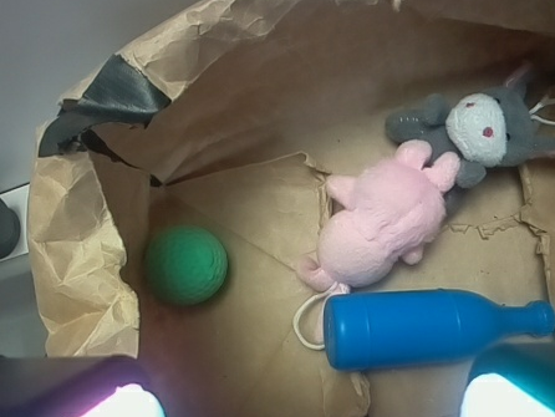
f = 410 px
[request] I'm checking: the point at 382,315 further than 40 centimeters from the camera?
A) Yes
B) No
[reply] B)
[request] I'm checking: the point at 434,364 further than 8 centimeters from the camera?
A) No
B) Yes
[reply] B)
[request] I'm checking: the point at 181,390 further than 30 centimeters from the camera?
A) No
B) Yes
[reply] A)
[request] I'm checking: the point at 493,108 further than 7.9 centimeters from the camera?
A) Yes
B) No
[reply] A)
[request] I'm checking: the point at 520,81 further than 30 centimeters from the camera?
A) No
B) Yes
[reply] A)
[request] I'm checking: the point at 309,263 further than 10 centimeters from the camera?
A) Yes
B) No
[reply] A)
